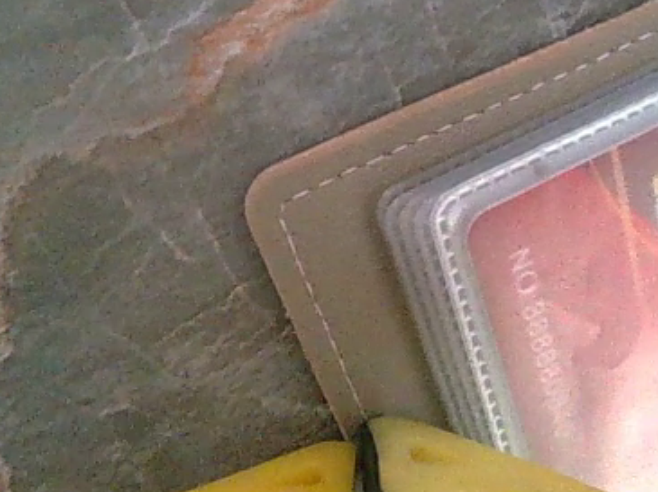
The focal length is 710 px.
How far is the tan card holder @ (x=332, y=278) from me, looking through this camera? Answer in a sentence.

The camera is 0.084 metres from the tan card holder @ (x=332, y=278).

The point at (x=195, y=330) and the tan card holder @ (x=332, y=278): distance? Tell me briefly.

Best guess: 0.017 metres.

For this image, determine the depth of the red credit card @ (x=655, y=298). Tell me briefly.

Estimated at 0.084 metres.

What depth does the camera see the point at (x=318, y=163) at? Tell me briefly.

0.079 metres, roughly.

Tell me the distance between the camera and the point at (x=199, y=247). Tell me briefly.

Roughly 0.080 metres from the viewpoint.

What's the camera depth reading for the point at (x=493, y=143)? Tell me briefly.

0.082 metres.

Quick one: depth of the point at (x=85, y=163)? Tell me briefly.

0.073 metres or so.

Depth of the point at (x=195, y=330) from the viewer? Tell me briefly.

About 0.083 metres.

